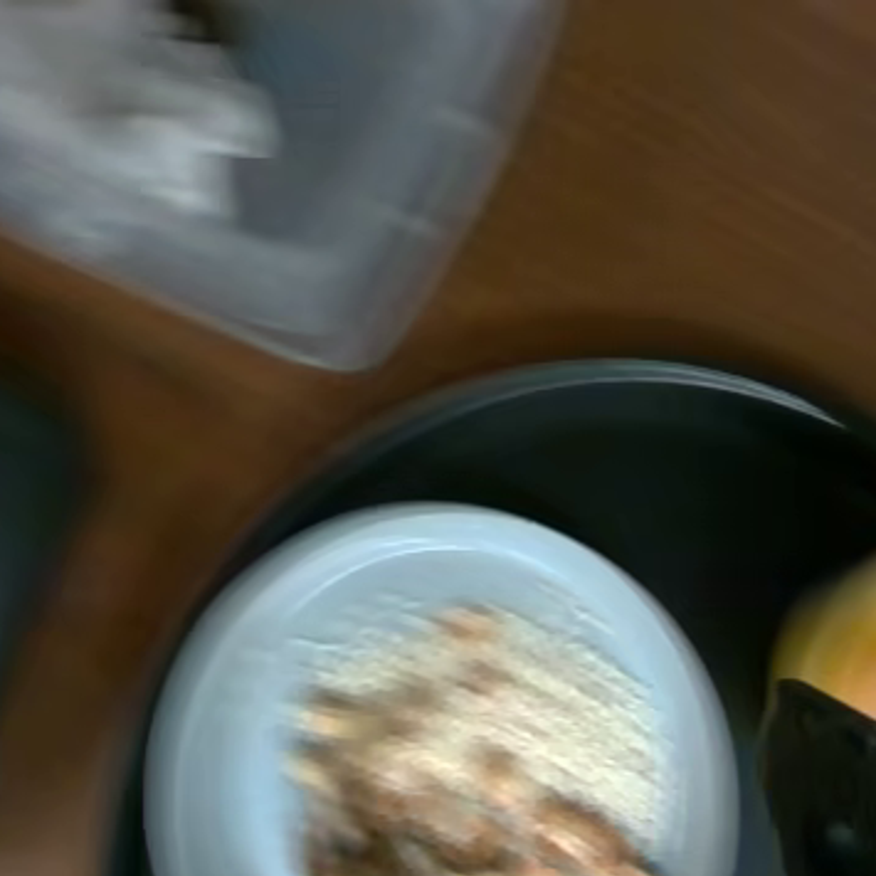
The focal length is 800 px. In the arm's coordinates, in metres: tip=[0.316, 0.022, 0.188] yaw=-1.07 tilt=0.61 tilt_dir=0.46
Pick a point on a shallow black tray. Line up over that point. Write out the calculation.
Shallow black tray: at (736, 489)
Spot straight below the gripper: (361, 625)
Gap right in the picture ≈ 0.140 m
Gap up in the picture ≈ 0.050 m
Picture right, in the arm's axes = (cos(yaw), sin(yaw)) = (cos(-1.07), sin(-1.07)) = (0.480, -0.877)
Picture up, in the arm's axes = (-sin(yaw), cos(yaw)) = (0.877, 0.480)
Move = gap right × picture right + gap up × picture up = 0.140 × (0.480, -0.877) + 0.050 × (0.877, 0.480) = (0.111, -0.099) m
Target = tip + move = (0.316, 0.022) + (0.111, -0.099) = (0.427, -0.077) m
Distance to move = √(0.111² + (-0.099)²) = 0.149 m
Lined up to begin with (within 0.02 m)? 0.149 ≥ 0.02, so no
